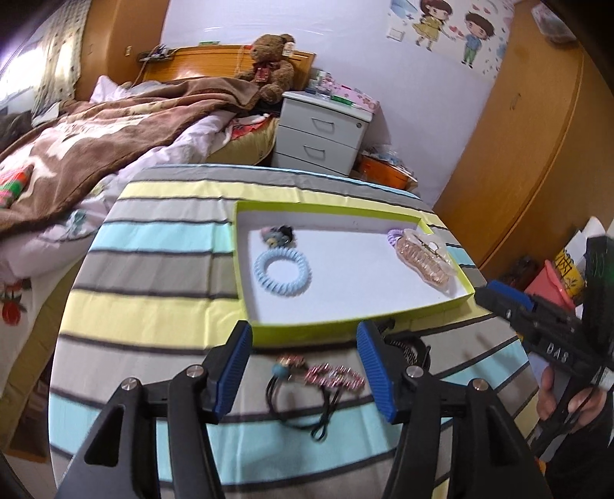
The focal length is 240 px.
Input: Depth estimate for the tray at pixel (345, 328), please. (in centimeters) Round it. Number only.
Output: 18
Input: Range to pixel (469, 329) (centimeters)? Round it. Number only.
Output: 24
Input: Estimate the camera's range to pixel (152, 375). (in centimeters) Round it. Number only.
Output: 13
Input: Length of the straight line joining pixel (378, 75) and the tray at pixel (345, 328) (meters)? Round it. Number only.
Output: 1.46
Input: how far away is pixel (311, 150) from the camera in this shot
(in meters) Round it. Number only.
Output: 0.99
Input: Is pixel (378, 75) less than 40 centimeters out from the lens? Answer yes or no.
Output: no
